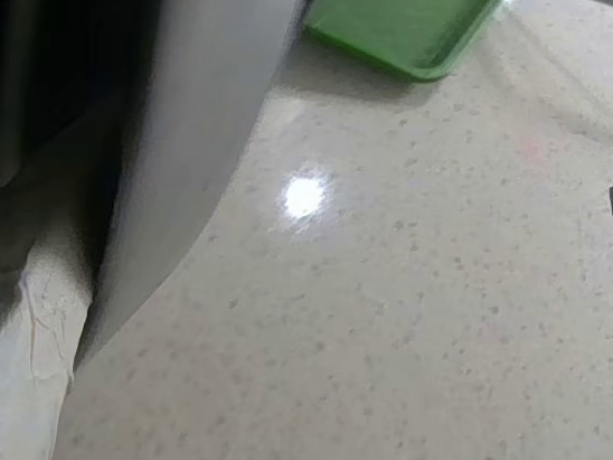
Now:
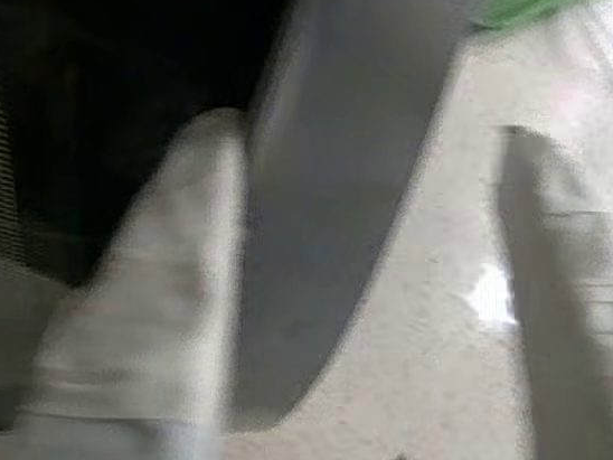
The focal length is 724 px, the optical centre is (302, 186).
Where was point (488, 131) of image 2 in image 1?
[477, 233]
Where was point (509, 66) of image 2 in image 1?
[464, 124]
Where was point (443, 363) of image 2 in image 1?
out of view
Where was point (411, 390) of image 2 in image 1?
out of view
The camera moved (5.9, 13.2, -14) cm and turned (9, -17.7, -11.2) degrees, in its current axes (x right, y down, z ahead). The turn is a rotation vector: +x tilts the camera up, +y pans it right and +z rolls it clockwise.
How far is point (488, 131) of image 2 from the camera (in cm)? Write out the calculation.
In image 1: (477, 233)
Lens distortion: small
Corrected for the turn = (477, 233) rotated by (-9, 17.7, 11.2) degrees = (723, 428)
Parallax in y = 428 - 131 = 297 px
Pixels from centre = 428 - 186 = 242 px
Depth = (focal length · move down - pixels from centre · move ahead) / parallax = (724 · 13.2 - 242 · (-14)) / 297 = (9556.8 - (-3388)) / 297 = 12944.8 / 297 = 43.6 cm
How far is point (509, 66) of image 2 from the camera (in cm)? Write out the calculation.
In image 1: (464, 124)
Lens distortion: small
Corrected for the turn = (464, 124) rotated by (-9, 17.7, 11.2) degrees = (724, 299)
Parallax in y = 299 - 66 = 233 px
Pixels from centre = 299 - 186 = 113 px
Depth = (focal length · move down - pixels from centre · move ahead) / parallax = (724 · 13.2 - 113 · (-14)) / 233 = (9556.8 - (-1582)) / 233 = 11138.8 / 233 = 47.8 cm
